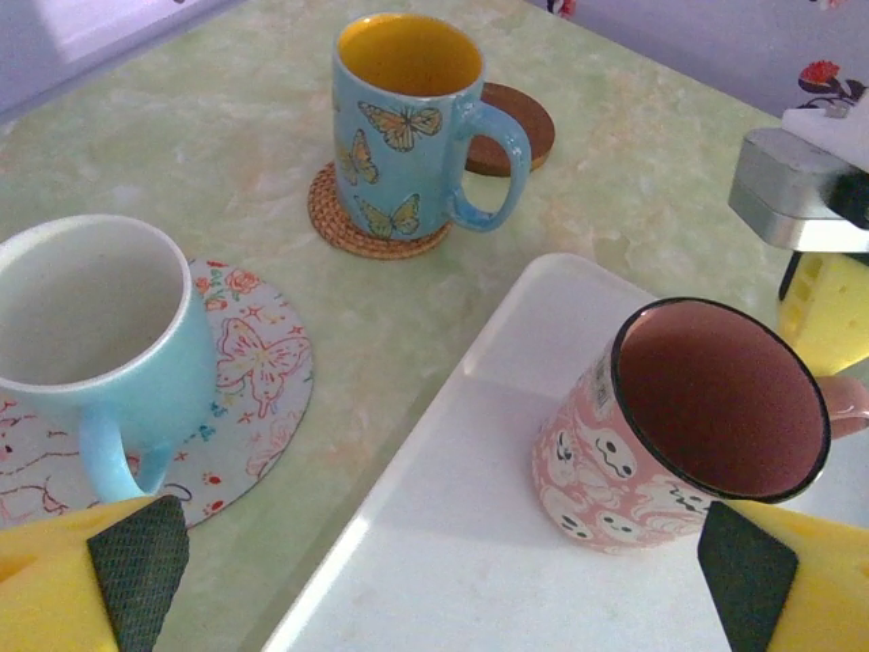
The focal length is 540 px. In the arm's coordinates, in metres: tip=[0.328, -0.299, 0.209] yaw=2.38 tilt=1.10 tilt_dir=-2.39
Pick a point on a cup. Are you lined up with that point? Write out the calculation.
Cup: pixel (737, 433)
Where the gripper would land, going straight down: (392, 609)
Offset right in the picture ≈ 0.138 m
Offset up in the picture ≈ 0.061 m
Picture right, in the arm's axes = (cos(yaw), sin(yaw)) = (cos(2.38), sin(2.38)) = (-0.724, 0.690)
Picture up, in the arm's axes = (-sin(yaw), cos(yaw)) = (-0.690, -0.724)
Move = offset right × picture right + offset up × picture up = 0.138 × (-0.724, 0.690) + 0.061 × (-0.690, -0.724) = (-0.142, 0.051) m
Goal = tip + move = (0.328, -0.299) + (-0.142, 0.051) = (0.186, -0.248) m
Distance to move = √((-0.142)² + 0.051²) = 0.151 m
Lined up (within 0.02 m)? 0.151 ≥ 0.02, so no
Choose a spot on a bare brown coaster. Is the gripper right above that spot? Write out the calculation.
Bare brown coaster: pixel (486, 159)
Where the gripper would land, going straight down: (392, 609)
Offset right in the picture ≈ 0.054 m
Offset up in the picture ≈ 0.318 m
Picture right, in the arm's axes = (cos(yaw), sin(yaw)) = (cos(2.38), sin(2.38)) = (-0.724, 0.690)
Picture up, in the arm's axes = (-sin(yaw), cos(yaw)) = (-0.690, -0.724)
Move = offset right × picture right + offset up × picture up = 0.054 × (-0.724, 0.690) + 0.318 × (-0.690, -0.724) = (-0.259, -0.193) m
Goal = tip + move = (0.328, -0.299) + (-0.259, -0.193) = (0.069, -0.492) m
Distance to move = √((-0.259)² + (-0.193)²) = 0.323 m
Lined up (within 0.02 m)? 0.323 ≥ 0.02, so no
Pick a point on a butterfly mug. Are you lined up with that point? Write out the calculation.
Butterfly mug: pixel (409, 107)
Where the gripper would land, going straight down: (392, 609)
Offset right in the picture ≈ -0.010 m (measured parallel to the ground, though from here the point appears right of the landing spot)
Offset up in the picture ≈ 0.218 m
Picture right, in the arm's axes = (cos(yaw), sin(yaw)) = (cos(2.38), sin(2.38)) = (-0.724, 0.690)
Picture up, in the arm's axes = (-sin(yaw), cos(yaw)) = (-0.690, -0.724)
Move = offset right × picture right + offset up × picture up = -0.010 × (-0.724, 0.690) + 0.218 × (-0.690, -0.724) = (-0.143, -0.165) m
Goal = tip + move = (0.328, -0.299) + (-0.143, -0.165) = (0.185, -0.464) m
Distance to move = √((-0.143)² + (-0.165)²) = 0.218 m
Lined up (within 0.02 m)? 0.218 ≥ 0.02, so no
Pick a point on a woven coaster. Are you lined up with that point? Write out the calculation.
Woven coaster: pixel (330, 218)
Where the gripper would land, going straight down: (392, 609)
Offset right in the picture ≈ -0.059 m
Offset up in the picture ≈ 0.242 m
Picture right, in the arm's axes = (cos(yaw), sin(yaw)) = (cos(2.38), sin(2.38)) = (-0.724, 0.690)
Picture up, in the arm's axes = (-sin(yaw), cos(yaw)) = (-0.690, -0.724)
Move = offset right × picture right + offset up × picture up = -0.059 × (-0.724, 0.690) + 0.242 × (-0.690, -0.724) = (-0.124, -0.216) m
Goal = tip + move = (0.328, -0.299) + (-0.124, -0.216) = (0.204, -0.515) m
Distance to move = √((-0.124)² + (-0.216)²) = 0.249 m
Lined up (within 0.02 m)? 0.249 ≥ 0.02, so no
